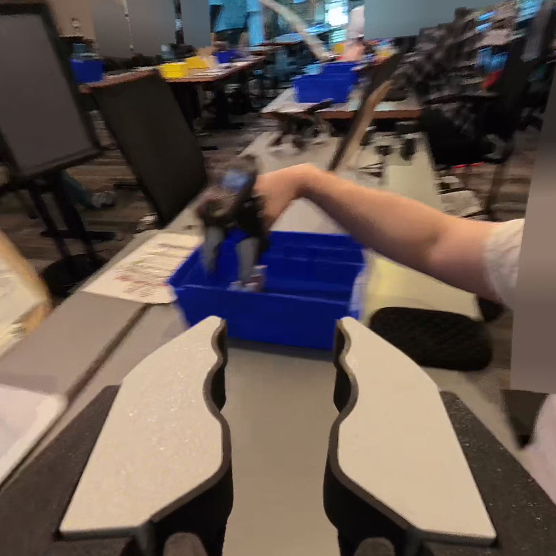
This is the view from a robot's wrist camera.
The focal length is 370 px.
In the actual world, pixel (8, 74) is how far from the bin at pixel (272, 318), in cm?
78.0 centimeters
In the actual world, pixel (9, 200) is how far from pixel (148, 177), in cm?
292.7 centimeters
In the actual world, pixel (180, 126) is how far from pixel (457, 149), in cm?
153.2 centimeters
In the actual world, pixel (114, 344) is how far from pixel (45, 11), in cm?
76.7 centimeters
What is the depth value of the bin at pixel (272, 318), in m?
0.554 meters
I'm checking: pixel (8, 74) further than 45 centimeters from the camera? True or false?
true
